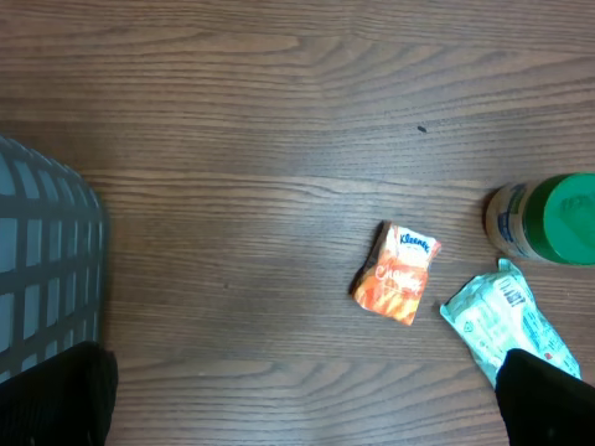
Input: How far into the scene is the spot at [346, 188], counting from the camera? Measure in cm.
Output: The camera is 35.4 centimetres from the spot at [346, 188].
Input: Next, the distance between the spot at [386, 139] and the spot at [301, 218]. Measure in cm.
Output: Just about 10.2 centimetres.
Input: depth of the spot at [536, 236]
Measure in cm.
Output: Roughly 28.2 centimetres from the viewpoint.
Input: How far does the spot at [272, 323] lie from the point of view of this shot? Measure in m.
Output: The spot at [272, 323] sits about 0.354 metres away.
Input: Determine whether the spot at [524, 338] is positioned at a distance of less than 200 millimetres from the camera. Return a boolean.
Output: false
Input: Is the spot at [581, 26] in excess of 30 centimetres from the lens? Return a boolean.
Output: true
